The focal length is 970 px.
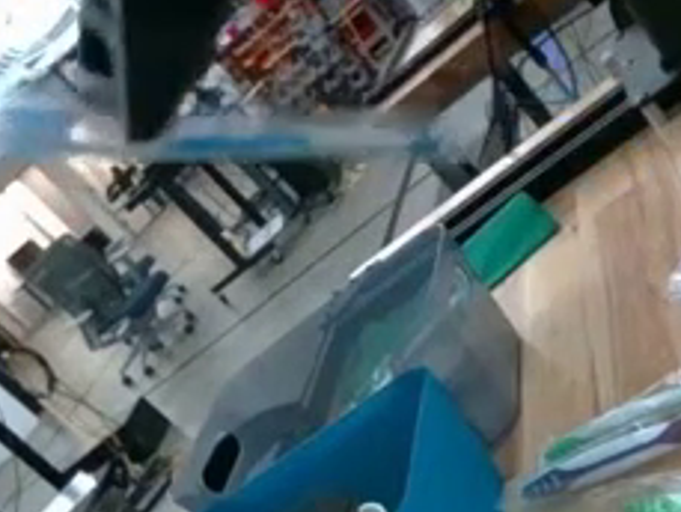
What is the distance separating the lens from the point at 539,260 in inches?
22.49

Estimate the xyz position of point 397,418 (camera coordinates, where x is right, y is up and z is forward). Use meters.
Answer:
(0.028, -0.079, 0.466)

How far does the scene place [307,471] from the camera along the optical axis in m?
0.487

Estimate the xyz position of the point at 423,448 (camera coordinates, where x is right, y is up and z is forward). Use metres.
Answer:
(0.035, -0.081, 0.399)

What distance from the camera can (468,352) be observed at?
48.8 centimetres

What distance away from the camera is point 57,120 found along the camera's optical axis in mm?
411

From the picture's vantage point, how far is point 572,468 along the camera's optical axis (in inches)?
14.89

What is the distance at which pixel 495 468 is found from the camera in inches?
16.81

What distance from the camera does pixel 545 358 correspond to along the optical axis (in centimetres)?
46.9

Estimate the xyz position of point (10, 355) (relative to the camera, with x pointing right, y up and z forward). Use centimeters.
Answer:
(-127.3, -40.1, 392.9)

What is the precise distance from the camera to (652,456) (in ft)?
1.141

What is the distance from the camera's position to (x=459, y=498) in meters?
0.389
